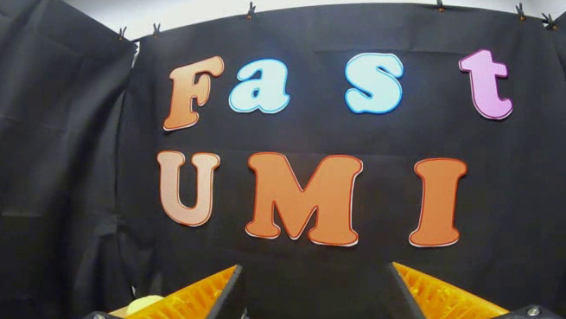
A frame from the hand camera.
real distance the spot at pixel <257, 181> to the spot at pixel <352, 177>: 31.3 cm.
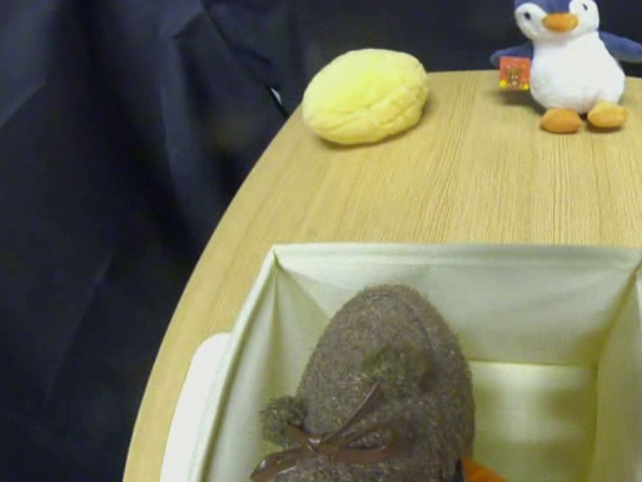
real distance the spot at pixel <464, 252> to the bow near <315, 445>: 12.5 cm.
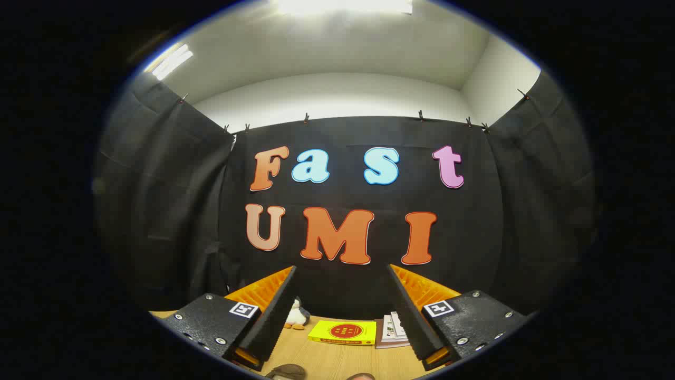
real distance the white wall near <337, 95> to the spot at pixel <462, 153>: 130.8 cm.
